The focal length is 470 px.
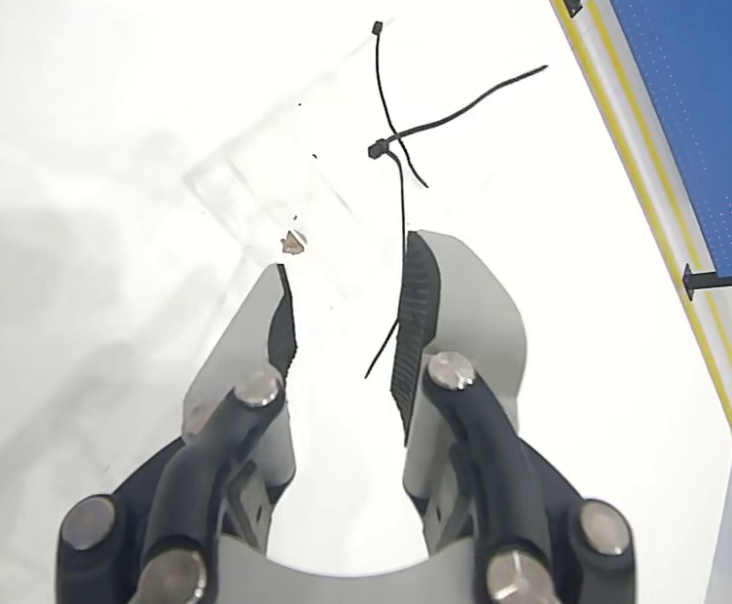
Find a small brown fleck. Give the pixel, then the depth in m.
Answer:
(293, 242), 0.219 m

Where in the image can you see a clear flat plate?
[262, 190]

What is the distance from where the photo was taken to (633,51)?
174.7 centimetres

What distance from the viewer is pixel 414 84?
27.4 cm

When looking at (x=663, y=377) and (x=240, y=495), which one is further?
(x=663, y=377)

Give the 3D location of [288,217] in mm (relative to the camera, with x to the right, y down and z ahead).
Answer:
(-38, -37, 218)

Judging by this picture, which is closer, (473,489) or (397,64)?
(473,489)

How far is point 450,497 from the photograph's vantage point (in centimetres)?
7.8

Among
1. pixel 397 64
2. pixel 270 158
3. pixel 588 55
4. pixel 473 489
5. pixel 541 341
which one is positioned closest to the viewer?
pixel 473 489

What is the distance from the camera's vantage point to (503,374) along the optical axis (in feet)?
0.298

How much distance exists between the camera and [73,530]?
7.0 cm

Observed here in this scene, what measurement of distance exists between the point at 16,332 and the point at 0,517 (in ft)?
0.188

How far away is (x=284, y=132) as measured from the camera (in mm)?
217

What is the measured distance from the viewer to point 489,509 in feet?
0.223

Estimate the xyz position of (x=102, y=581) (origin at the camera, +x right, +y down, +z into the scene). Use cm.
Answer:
(-3.5, 3.7, 6.5)

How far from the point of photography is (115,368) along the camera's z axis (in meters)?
0.173

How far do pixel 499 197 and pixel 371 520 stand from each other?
0.700ft

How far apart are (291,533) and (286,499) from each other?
0.014 m

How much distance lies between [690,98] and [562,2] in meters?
0.651
